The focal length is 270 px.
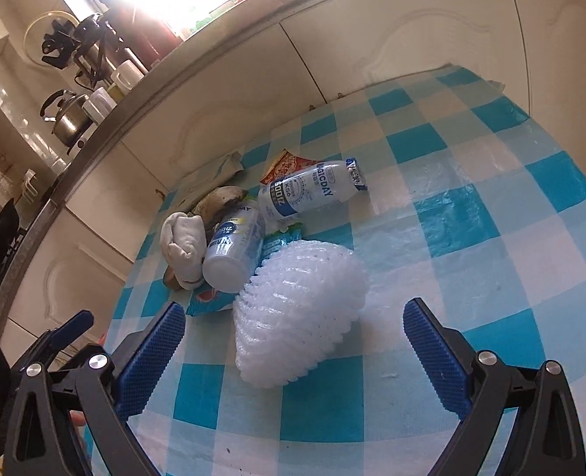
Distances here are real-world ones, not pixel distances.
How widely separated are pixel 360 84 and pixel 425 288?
35.3 centimetres

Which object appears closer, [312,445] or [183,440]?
[312,445]

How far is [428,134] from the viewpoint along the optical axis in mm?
245

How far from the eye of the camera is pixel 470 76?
0.265 m

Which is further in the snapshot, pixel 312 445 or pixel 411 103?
pixel 411 103

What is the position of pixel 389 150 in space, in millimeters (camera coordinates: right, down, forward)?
(102, -92, 262)

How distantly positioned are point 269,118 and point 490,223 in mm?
390

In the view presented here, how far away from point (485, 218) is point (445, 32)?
1.108 ft

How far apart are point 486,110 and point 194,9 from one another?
37.55 inches

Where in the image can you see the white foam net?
(299, 314)

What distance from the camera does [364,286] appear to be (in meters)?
0.155

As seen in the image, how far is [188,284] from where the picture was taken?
0.237m

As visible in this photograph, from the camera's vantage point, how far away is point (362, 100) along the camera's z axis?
1.172 feet

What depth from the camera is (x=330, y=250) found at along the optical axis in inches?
5.87

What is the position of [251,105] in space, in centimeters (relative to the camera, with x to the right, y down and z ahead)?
(-7.2, -22.5, 41.7)

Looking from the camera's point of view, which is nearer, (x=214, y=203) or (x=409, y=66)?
(x=214, y=203)

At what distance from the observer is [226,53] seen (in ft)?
1.122

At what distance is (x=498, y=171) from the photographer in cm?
17.5
